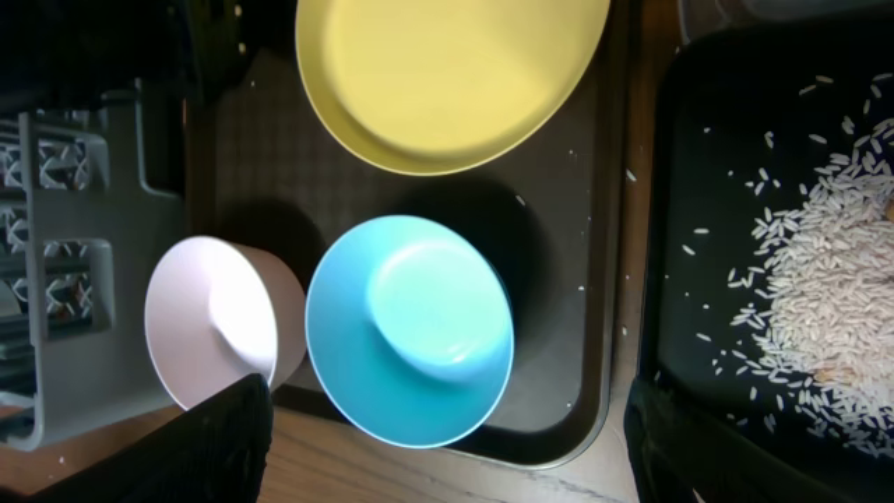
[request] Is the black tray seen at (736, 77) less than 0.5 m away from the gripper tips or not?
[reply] Yep.
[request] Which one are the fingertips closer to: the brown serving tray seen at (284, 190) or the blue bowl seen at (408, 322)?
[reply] The answer is the blue bowl.
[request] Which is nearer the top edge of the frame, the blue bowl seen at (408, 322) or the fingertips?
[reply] The blue bowl seen at (408, 322) is closer to the top edge than the fingertips.
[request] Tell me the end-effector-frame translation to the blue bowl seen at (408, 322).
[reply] In the end effector's frame, the offset from the fingertips to the blue bowl seen at (408, 322) is 0.022 m to the left, 0.086 m down and 0.165 m forward.
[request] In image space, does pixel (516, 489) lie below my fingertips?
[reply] Yep.
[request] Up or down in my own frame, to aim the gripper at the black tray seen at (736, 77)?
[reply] To aim directly at the black tray seen at (736, 77), the end effector must shift, in its own frame, up.
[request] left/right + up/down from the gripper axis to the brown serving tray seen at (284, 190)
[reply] It's 0.113 m to the left and 0.023 m down.
